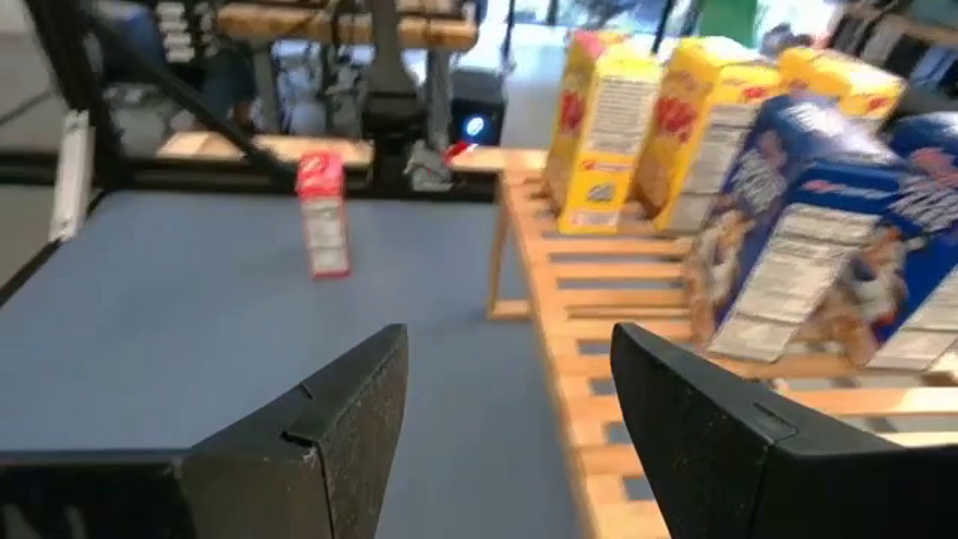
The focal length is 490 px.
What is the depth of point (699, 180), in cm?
33.9
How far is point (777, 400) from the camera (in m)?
0.068
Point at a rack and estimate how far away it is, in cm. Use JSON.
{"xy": [577, 313], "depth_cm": 30.2}
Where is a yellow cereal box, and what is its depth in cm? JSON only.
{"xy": [609, 80], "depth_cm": 28.5}
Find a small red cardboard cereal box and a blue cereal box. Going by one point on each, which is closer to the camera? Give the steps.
Small red cardboard cereal box: pixel (321, 178), depth ≈ 48.5 cm
Blue cereal box: pixel (810, 187), depth ≈ 20.4 cm
Compare the depths: 20.4 < 48.5
Answer: blue cereal box
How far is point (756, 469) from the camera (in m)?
0.060
